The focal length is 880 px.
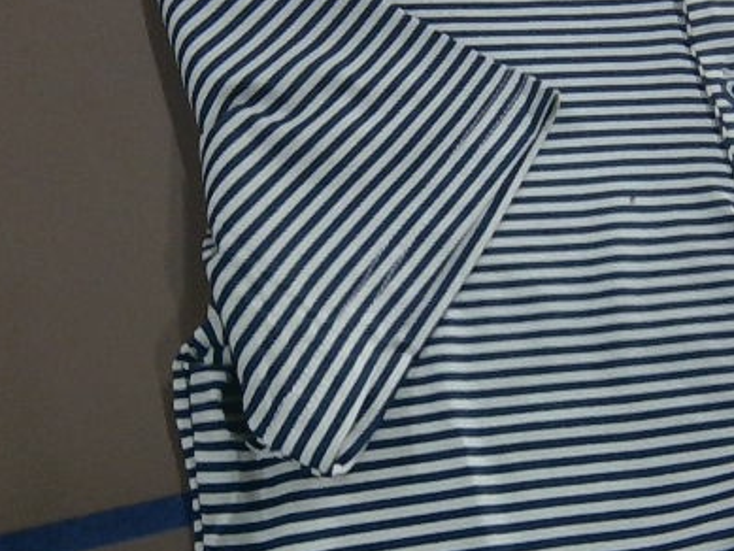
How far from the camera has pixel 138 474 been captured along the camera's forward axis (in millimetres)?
262

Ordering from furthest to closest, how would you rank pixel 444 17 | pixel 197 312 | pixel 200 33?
pixel 444 17
pixel 200 33
pixel 197 312

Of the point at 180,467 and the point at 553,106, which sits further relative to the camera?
the point at 553,106

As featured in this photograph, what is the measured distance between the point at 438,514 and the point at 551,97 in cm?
15.1

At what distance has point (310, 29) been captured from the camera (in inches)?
12.51

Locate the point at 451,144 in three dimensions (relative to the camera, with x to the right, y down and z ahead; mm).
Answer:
(30, -46, 311)

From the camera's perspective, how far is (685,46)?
34.2 centimetres

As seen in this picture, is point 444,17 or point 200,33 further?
point 444,17

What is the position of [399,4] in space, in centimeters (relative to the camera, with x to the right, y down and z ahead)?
(1.2, -10.1, 33.2)

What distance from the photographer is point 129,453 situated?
0.865 feet

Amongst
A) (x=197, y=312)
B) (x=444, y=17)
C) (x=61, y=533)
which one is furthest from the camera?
(x=444, y=17)

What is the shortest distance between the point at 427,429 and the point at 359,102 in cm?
11.6

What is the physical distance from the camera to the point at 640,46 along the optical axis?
1.117ft

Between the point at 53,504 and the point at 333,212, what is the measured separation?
123 mm

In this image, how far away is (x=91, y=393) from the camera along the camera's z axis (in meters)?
0.27

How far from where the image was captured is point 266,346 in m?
0.27

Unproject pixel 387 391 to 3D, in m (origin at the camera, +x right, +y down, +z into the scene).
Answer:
(0.006, 0.036, 0.272)

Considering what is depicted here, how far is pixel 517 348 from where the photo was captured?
0.29 meters

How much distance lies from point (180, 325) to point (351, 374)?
5.7cm

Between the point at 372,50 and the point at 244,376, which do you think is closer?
the point at 244,376

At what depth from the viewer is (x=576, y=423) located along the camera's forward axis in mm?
283

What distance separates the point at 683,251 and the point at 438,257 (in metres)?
0.09

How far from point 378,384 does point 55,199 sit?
4.72 inches
